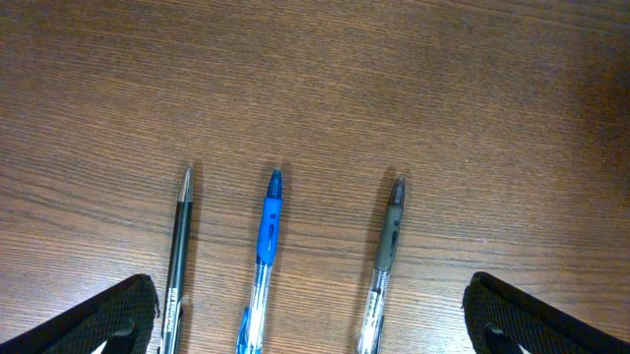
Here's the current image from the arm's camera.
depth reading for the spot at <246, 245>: 20 centimeters
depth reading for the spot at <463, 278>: 20 centimeters
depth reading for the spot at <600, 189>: 20 centimeters
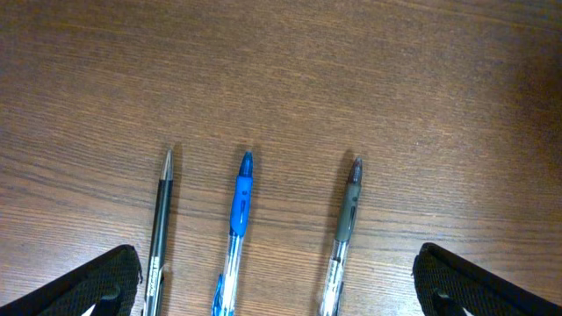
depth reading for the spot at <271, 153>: 20 centimeters
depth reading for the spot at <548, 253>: 20 centimeters
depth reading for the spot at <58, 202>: 20 centimeters
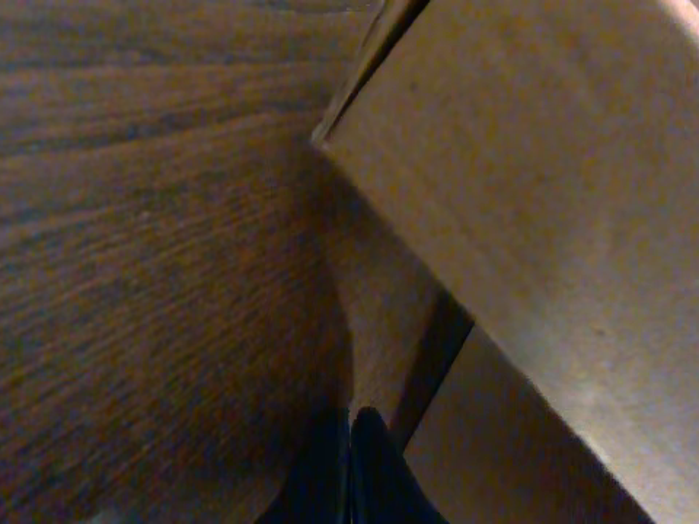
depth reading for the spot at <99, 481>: 5 centimeters
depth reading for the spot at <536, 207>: 6 centimeters
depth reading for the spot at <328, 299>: 9 centimeters
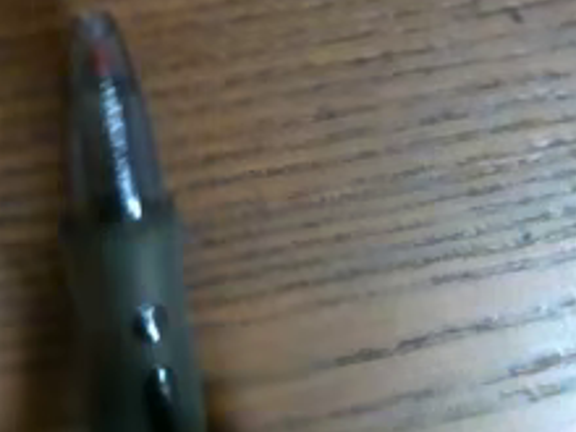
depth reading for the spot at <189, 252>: 9 centimeters
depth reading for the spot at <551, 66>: 9 centimeters
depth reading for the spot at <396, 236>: 9 centimeters
